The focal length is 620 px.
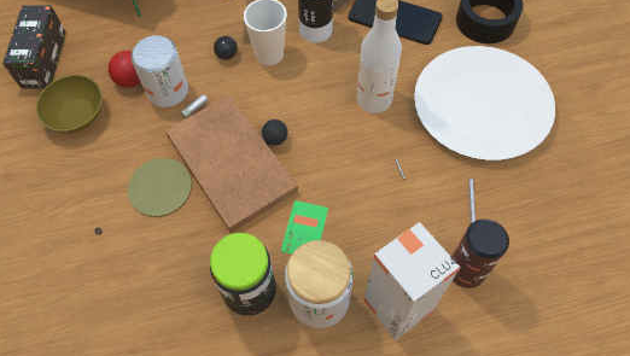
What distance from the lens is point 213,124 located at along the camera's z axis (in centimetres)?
100.0

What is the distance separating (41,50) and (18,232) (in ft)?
1.042

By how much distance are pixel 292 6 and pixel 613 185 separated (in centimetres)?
61.7

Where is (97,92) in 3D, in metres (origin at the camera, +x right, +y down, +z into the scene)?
(-0.376, -0.147, 1.030)

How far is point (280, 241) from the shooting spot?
3.060 ft

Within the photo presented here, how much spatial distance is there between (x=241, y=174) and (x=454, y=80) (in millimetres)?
396

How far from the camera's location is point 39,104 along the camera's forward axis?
3.295 ft

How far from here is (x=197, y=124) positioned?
100.0cm

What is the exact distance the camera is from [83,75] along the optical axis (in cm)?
107.5

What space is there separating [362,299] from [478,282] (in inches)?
6.35

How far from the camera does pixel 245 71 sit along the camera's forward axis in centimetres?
107.4

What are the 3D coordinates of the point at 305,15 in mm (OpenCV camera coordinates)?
(-16, -278, 1041)

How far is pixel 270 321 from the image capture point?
2.886ft

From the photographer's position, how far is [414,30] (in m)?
1.099
